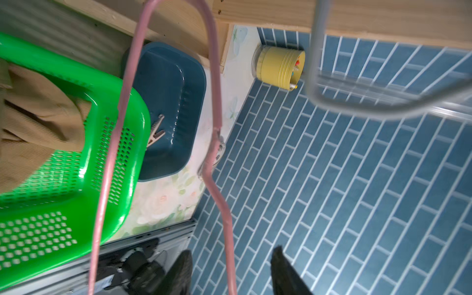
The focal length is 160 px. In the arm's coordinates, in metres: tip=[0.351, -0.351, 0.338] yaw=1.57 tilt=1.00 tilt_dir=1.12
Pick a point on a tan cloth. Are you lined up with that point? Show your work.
Tan cloth: pixel (43, 119)
Spot straight below the gripper: (45, 100)
Gap right in the picture ≈ -0.015 m
Gap up in the picture ≈ -0.019 m
Picture right, in the arm's axes = (cos(yaw), sin(yaw)) = (cos(1.57), sin(1.57)) = (0.001, 1.000)
Picture up, in the arm's axes = (-sin(yaw), cos(yaw)) = (-1.000, 0.001)
Move = gap right × picture right + gap up × picture up = -0.015 × (0.001, 1.000) + (-0.019) × (-1.000, 0.001) = (0.019, -0.015) m
Target = tip + move = (0.351, -0.351) + (0.019, -0.015) = (0.370, -0.366) m
Length of the move = √(0.019² + (-0.015)²) = 0.024 m
Lined up (within 0.02 m)? 0.024 ≥ 0.02, so no
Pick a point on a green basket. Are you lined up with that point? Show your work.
Green basket: pixel (48, 210)
Spot straight below the gripper: (45, 100)
Gap right in the picture ≈ -0.097 m
Gap up in the picture ≈ -0.157 m
Picture right, in the arm's axes = (cos(yaw), sin(yaw)) = (cos(1.57), sin(1.57)) = (0.001, 1.000)
Picture up, in the arm's axes = (-sin(yaw), cos(yaw)) = (-1.000, 0.001)
Move = gap right × picture right + gap up × picture up = -0.097 × (0.001, 1.000) + (-0.157) × (-1.000, 0.001) = (0.157, -0.097) m
Target = tip + move = (0.351, -0.351) + (0.157, -0.097) = (0.508, -0.448) m
Length of the move = √(0.157² + (-0.097)²) = 0.185 m
Lined up (within 0.02 m)? 0.185 ≥ 0.02, so no
